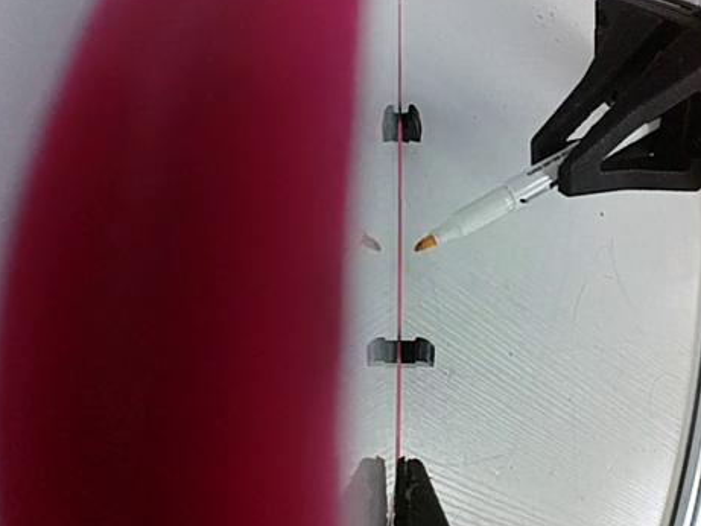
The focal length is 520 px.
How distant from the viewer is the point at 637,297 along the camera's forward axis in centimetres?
40.3

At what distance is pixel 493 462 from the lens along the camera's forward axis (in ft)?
0.999

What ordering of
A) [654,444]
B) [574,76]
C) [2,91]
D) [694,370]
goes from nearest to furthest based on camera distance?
[2,91] < [654,444] < [694,370] < [574,76]

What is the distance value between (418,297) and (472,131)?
15.2 cm

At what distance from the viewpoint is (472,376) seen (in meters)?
0.321

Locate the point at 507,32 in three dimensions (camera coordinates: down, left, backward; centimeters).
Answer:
(-22.8, -15.5, -46.3)

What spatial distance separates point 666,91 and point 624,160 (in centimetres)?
3.2

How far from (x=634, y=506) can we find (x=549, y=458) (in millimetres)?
101

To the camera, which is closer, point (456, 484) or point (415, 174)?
point (456, 484)

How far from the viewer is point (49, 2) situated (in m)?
0.296

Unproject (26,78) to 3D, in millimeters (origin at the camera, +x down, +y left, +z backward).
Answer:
(-113, 212, -275)

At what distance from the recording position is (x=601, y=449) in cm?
33.7

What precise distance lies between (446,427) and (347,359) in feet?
0.245

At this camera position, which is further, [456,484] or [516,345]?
[516,345]

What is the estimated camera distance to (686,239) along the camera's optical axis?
465 millimetres

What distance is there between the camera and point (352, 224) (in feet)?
1.073

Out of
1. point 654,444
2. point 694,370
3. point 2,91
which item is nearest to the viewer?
point 2,91

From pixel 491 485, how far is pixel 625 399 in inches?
5.73

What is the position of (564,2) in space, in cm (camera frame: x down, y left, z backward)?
(-31.7, -26.1, -53.9)

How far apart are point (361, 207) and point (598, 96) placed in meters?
0.189

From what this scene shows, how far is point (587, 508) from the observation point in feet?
1.037

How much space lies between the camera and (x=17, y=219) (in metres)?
0.251

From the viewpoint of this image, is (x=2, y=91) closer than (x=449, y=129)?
Yes
